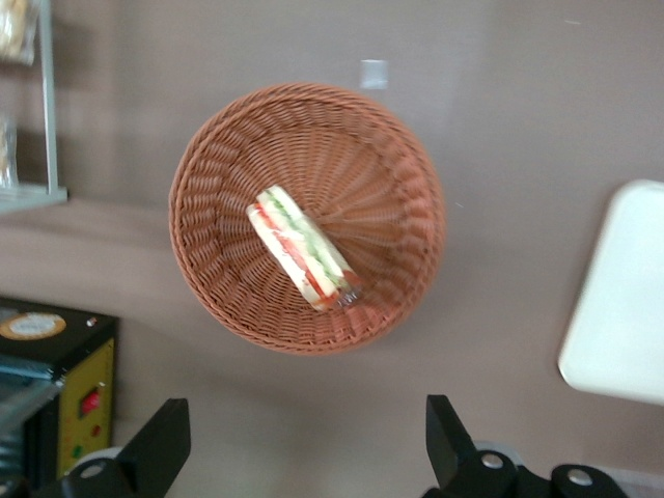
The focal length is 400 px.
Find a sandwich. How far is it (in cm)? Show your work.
Pixel: (301, 250)
Endpoints: (281, 266), (324, 235)
Size in pixels = sqrt((324 - 281)^2 + (266 - 235)^2) = 53 px
Real size: about 5.3 cm
Depth = focal length * real size / size in pixels = 400 * 5.3 / 53 = 40.0 cm
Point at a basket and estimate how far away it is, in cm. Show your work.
Pixel: (223, 176)
Endpoints: (169, 218), (445, 218)
Size in pixels = 445 - 169 = 276 px
Real size: about 29.4 cm
Depth = focal length * real size / size in pixels = 400 * 29.4 / 276 = 42.6 cm
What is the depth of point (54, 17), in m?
0.436
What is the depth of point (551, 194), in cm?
46.8
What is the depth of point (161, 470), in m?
0.122
